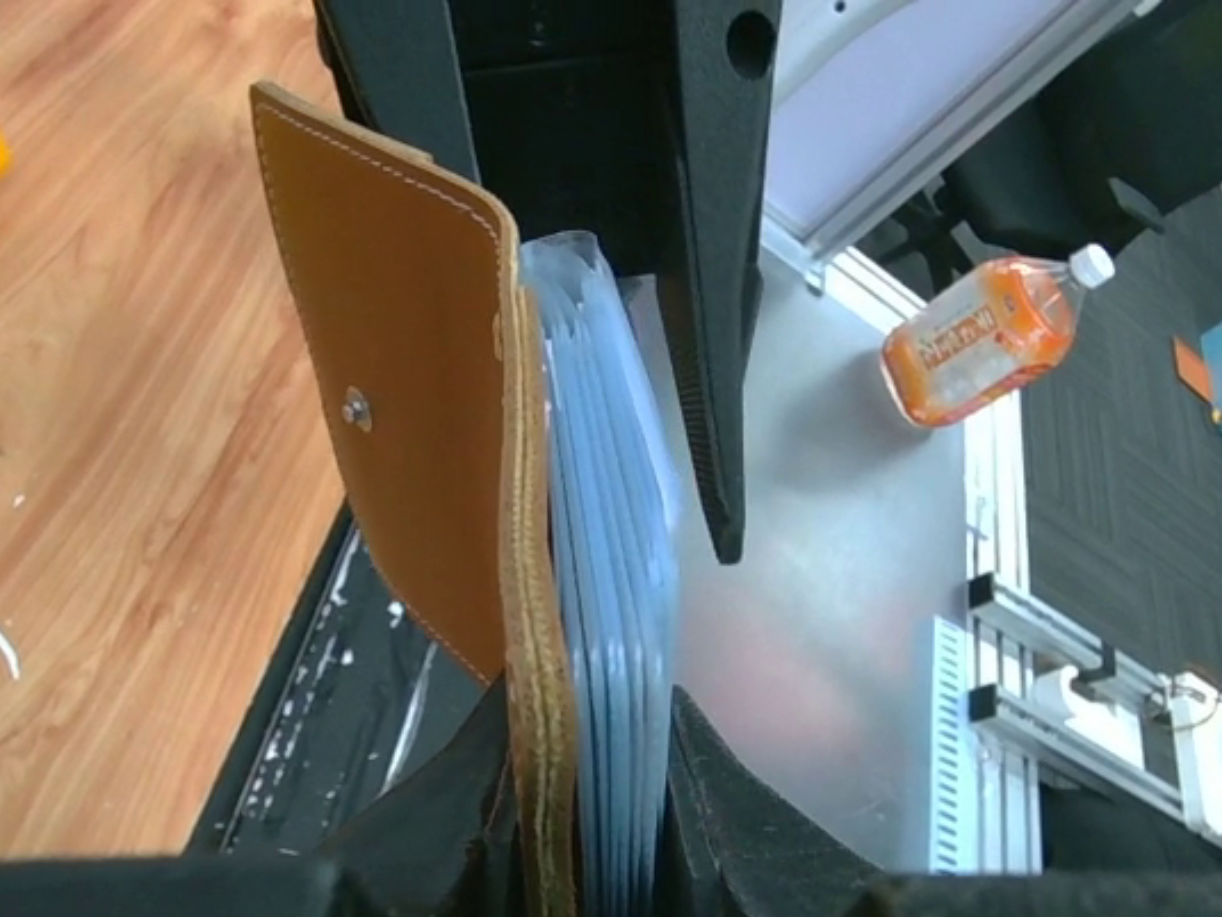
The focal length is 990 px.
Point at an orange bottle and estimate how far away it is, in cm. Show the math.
Pixel: (988, 336)
Endpoints: (971, 275), (1031, 380)
Apparent size = √((1031 − 971)² + (380 − 275)²) = 121 px
Actual size ≈ 10.1 cm
Distance from the camera = focal length × actual size ÷ apparent size = 990 × 10.1 ÷ 121 = 82.6 cm
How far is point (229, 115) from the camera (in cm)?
61.4
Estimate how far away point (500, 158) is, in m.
0.18
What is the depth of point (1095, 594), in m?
2.65
